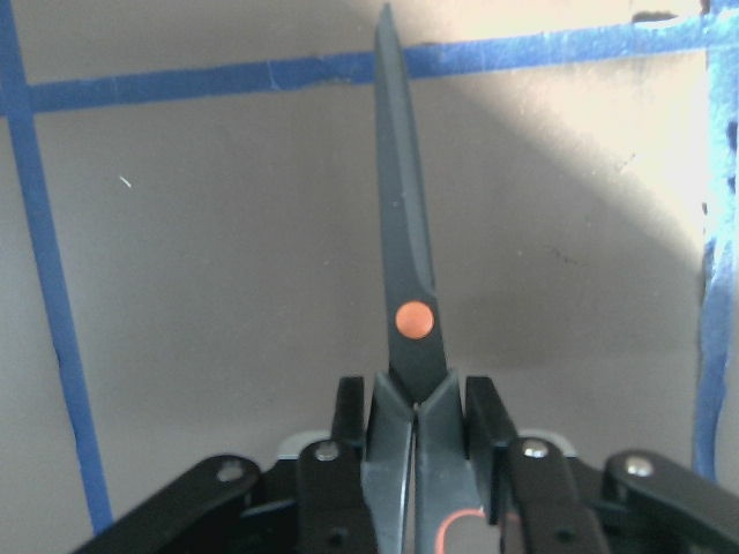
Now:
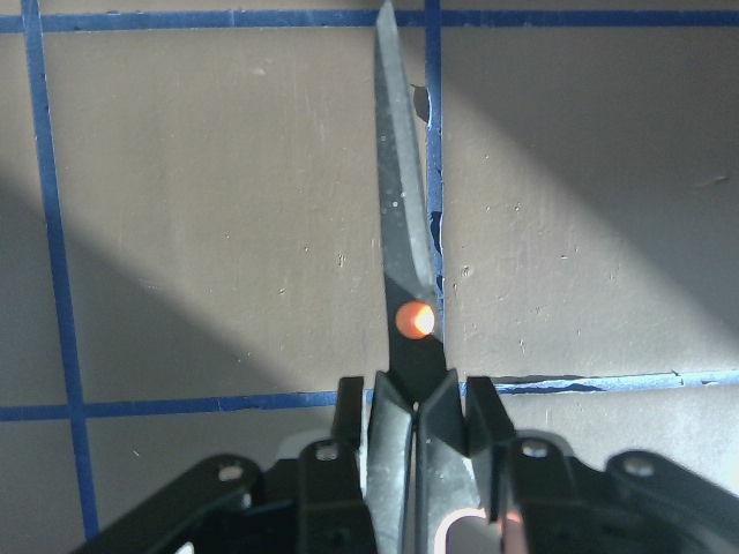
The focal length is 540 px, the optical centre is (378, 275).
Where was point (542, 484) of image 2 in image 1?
on the gripper
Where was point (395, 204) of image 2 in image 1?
moved
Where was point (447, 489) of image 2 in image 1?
moved
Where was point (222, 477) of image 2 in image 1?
on the gripper
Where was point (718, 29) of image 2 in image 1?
out of view
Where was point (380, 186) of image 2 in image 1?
moved
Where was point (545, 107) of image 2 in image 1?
out of view
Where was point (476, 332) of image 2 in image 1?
out of view
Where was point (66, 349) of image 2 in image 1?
out of view
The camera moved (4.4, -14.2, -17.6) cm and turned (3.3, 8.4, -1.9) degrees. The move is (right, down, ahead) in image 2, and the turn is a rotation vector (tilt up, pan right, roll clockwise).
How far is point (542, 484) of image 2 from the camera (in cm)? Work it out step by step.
Same point in image 1: it moves with the camera, so can't triangulate
Estimated depth: about 9.8 cm
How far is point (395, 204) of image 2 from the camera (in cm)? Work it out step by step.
Same point in image 1: it moved, so can't triangulate
Estimated depth: about 14.0 cm
